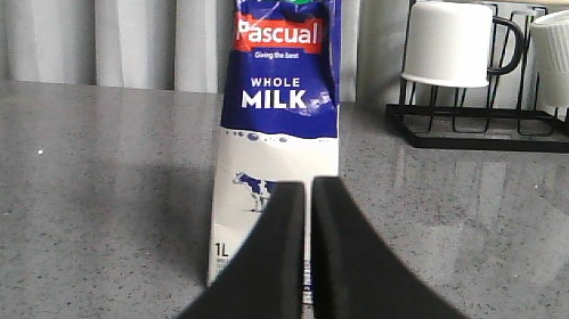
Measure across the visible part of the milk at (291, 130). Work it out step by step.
Physical span ≈ 6.6 cm
Endpoints: (221, 123), (337, 136)
Span in pixels = √((337 − 221)² + (136 − 123)²) = 117 px
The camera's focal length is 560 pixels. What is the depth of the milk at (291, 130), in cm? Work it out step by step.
Depth = focal length × physical span / span in pixels = 560 × 6.6 / 117 = 31.6 cm
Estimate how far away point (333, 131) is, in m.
0.314
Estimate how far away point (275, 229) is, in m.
0.094
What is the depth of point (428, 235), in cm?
43.5
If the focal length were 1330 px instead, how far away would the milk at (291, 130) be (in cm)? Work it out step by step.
Depth = focal length × physical span / span in pixels = 1330 × 6.6 / 117 = 75.0 cm
